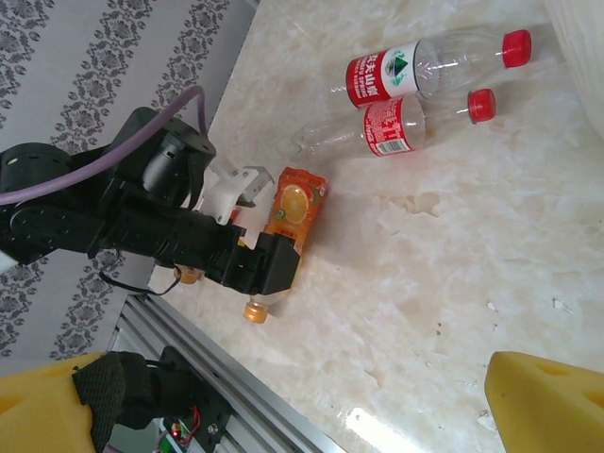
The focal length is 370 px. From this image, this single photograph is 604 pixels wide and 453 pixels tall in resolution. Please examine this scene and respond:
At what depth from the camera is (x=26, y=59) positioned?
594 millimetres

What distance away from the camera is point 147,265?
80.7 cm

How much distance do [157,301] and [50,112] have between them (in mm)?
382

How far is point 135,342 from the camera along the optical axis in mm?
722

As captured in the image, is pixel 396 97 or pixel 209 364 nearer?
pixel 396 97

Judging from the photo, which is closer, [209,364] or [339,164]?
[339,164]

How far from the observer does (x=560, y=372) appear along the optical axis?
0.08 metres

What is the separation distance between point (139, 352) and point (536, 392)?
0.75m

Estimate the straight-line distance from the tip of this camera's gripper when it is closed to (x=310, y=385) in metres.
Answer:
0.37

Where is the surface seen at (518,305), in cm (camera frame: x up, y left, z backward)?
(-6.5, -18.8, -32.1)

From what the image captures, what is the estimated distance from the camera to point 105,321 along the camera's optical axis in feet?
2.53

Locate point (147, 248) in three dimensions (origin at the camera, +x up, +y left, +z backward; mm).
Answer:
(-16, 133, -318)

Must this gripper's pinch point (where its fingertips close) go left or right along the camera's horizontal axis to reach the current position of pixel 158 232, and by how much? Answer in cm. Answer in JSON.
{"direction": "left", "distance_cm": 12.4}

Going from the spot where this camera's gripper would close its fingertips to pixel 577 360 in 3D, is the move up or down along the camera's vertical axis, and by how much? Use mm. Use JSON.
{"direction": "down", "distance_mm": 66}

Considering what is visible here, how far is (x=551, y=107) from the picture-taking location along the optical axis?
348 mm

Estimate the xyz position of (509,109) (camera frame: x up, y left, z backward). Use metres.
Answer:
(0.123, -0.210, -0.374)

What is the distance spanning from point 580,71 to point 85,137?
729 mm

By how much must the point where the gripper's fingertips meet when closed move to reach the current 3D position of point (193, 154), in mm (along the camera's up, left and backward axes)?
(96, 86, -201)

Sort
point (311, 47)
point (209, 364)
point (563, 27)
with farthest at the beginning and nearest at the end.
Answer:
point (311, 47), point (209, 364), point (563, 27)

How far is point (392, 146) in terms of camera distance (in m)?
0.41

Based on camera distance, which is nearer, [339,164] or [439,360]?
[439,360]

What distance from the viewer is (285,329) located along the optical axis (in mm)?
484

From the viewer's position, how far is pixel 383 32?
20.41 inches

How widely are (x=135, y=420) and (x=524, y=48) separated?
1.991 feet

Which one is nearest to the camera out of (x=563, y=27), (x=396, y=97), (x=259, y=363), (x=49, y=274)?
(x=563, y=27)

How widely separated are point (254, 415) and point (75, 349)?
0.47 m

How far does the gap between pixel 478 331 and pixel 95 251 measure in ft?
1.11
